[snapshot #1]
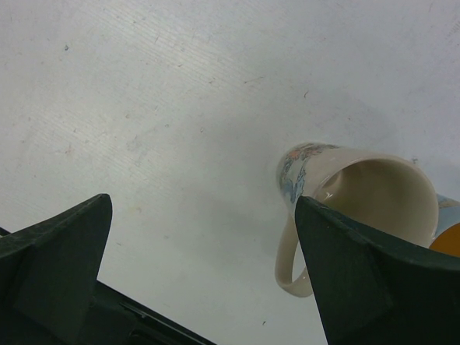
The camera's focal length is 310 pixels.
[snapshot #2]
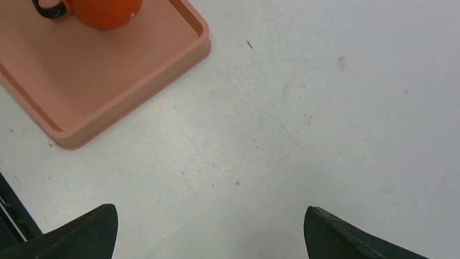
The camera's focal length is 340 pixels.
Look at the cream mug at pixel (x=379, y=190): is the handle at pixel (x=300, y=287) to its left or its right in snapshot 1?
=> left
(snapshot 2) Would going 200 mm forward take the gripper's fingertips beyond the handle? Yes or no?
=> no
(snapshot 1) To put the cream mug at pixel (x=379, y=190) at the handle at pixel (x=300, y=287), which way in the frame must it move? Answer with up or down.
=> down
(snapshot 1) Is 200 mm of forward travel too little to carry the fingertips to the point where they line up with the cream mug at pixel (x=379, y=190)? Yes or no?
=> no
